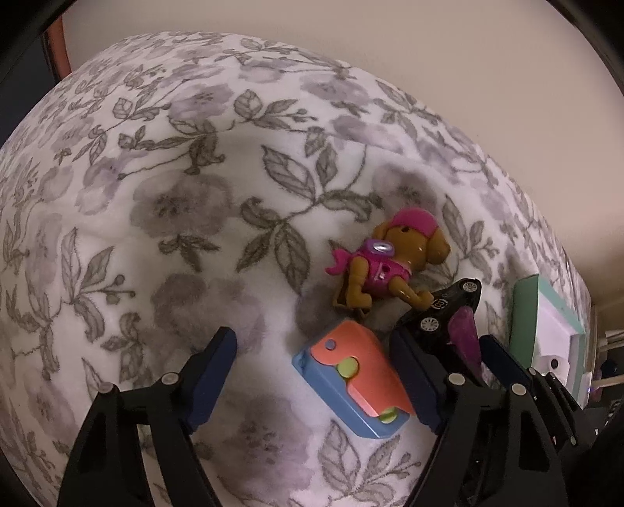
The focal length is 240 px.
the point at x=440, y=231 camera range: 12.5cm
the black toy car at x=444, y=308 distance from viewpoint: 11.6cm
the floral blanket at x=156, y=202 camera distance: 13.0cm
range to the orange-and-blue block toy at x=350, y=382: 10.5cm
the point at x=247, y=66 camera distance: 19.4cm
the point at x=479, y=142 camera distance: 23.7cm
